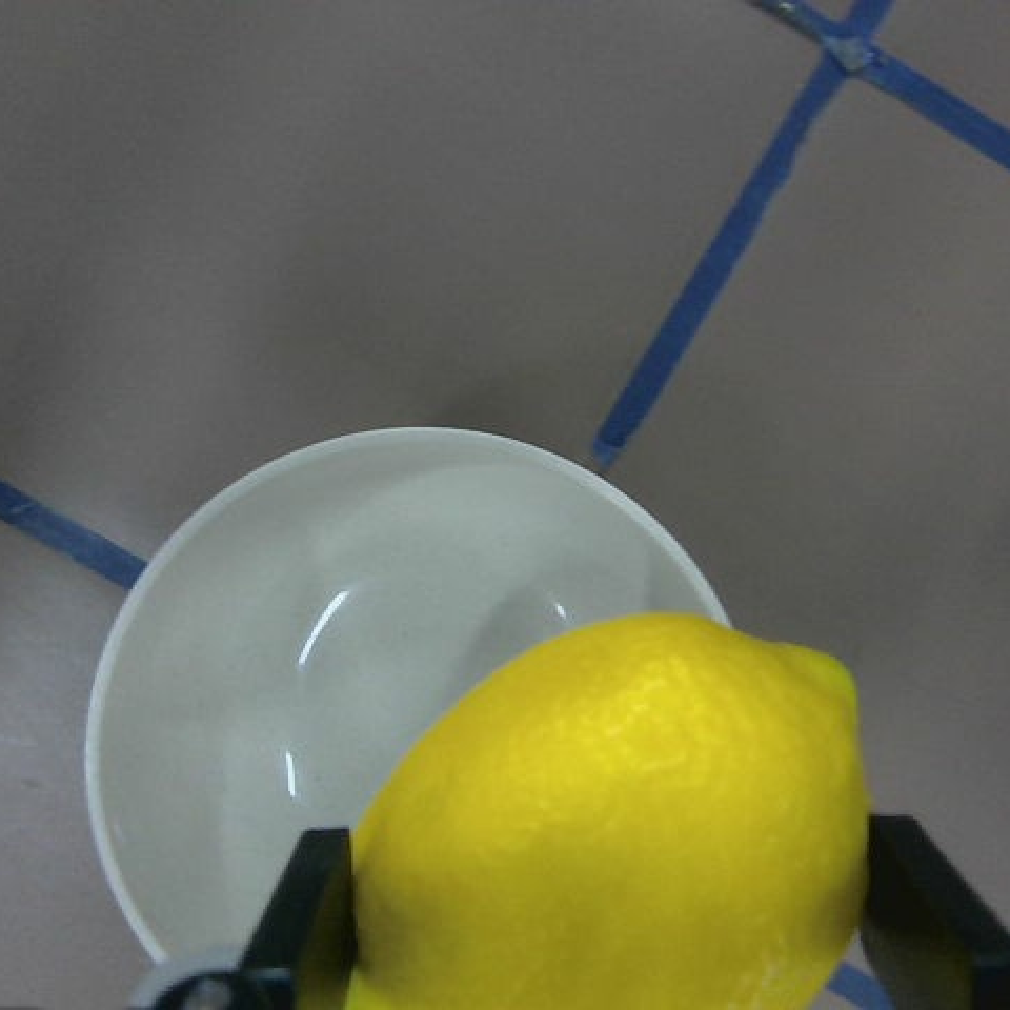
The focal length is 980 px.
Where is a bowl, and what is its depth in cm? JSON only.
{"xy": [341, 594], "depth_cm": 28.2}
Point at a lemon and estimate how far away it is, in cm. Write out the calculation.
Pixel: (625, 830)
Endpoints: (367, 812), (865, 812)
Size in pixels = 865 - 367 = 498 px
Physical size ≈ 7.9 cm
Distance from the camera = focal length · physical size / size in pixels = 980 · 7.9 / 498 = 15.5 cm
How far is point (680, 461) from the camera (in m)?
0.291
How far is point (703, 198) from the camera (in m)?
0.288
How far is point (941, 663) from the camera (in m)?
0.295
